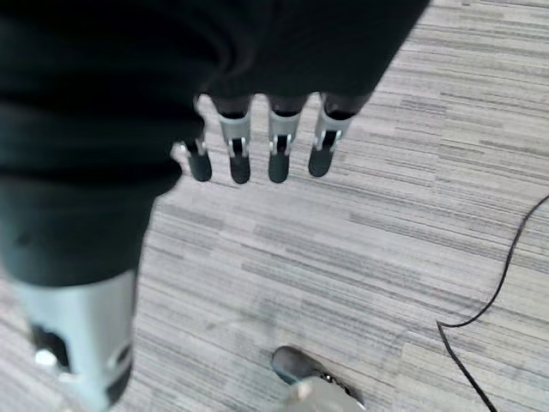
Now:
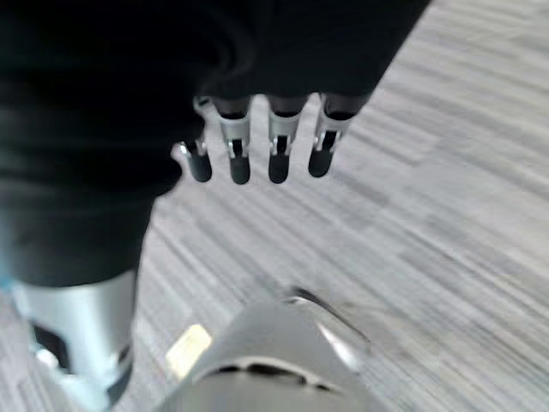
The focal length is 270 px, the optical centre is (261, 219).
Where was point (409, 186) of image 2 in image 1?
[231, 216]
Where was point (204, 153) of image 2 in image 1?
on the gripper
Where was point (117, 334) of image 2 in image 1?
on the gripper
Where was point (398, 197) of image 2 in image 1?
[225, 228]
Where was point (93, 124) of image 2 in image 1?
on the gripper
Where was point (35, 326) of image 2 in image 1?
on the gripper
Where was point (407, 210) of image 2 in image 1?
[233, 236]
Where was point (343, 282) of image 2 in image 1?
[198, 318]
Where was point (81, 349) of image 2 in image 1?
on the gripper
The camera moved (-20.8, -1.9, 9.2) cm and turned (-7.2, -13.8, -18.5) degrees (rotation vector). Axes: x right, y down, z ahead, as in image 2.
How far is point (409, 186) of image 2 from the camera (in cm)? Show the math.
Match in image 1: (231, 216)
Lens distortion: small
Corrected for the turn = (231, 216) rotated by (7.2, 13.8, 18.5) degrees = (303, 183)
Shift in x = 303 - 409 = -106 px
Pixels from centre = 303 - 261 = 42 px
Depth = (focal length * move right - pixels from centre * move ahead) / shift = (270 * (-20.8) - 42 * 9.2) / (-106) = (-5616 - 386.4) / (-106) = -6002.4 / (-106) = 56.6 cm
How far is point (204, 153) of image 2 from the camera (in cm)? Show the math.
Match in image 1: it moves with the camera, so can't triangulate
Depth by eye ≈ 16.4 cm
